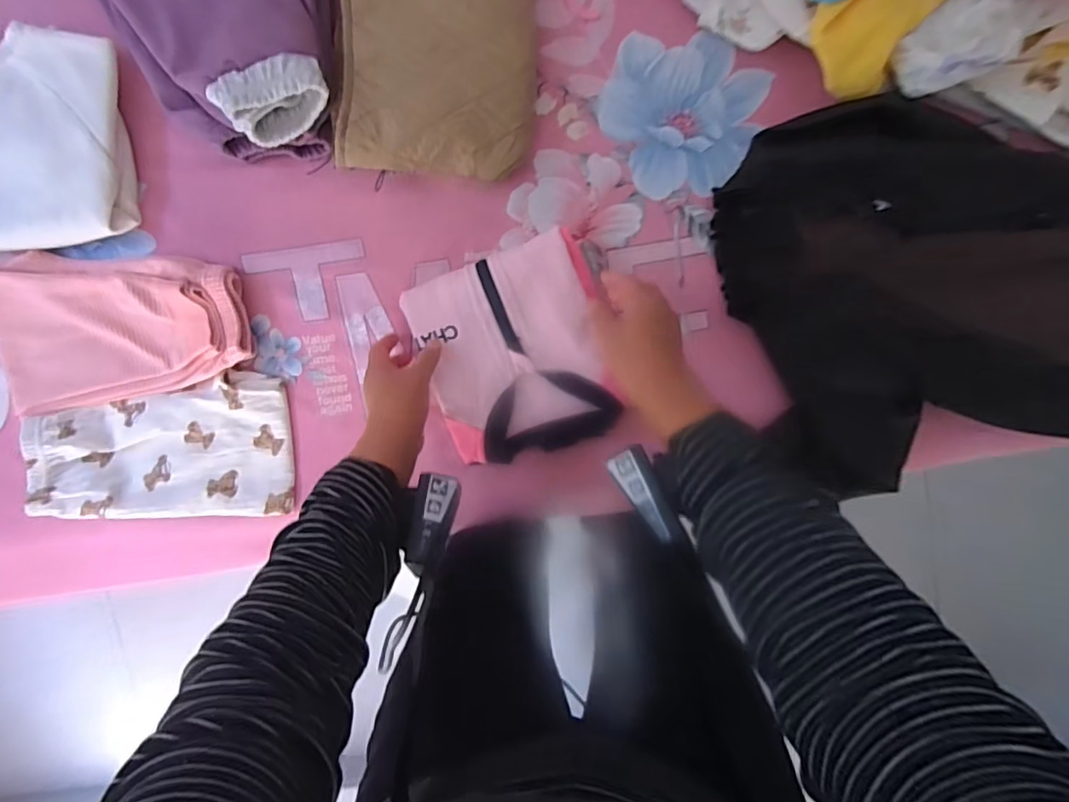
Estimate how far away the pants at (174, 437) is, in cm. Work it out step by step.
Edges: (19, 448), (293, 441)
Actual span ≈ 28.8 cm
Apparent span = √((293 - 19)² + (448 - 441)²) = 274 px
Focal length ≈ 560 px
Depth = focal length · actual span / apparent span = 560 · 28.8 / 274 = 58.9 cm
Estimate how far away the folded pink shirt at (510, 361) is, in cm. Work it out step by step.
Edges: (491, 253), (564, 448)
Actual span ≈ 20.3 cm
Apparent span = √((564 - 491)² + (448 - 253)²) = 208 px
Depth = focal length · actual span / apparent span = 560 · 20.3 / 208 = 54.7 cm
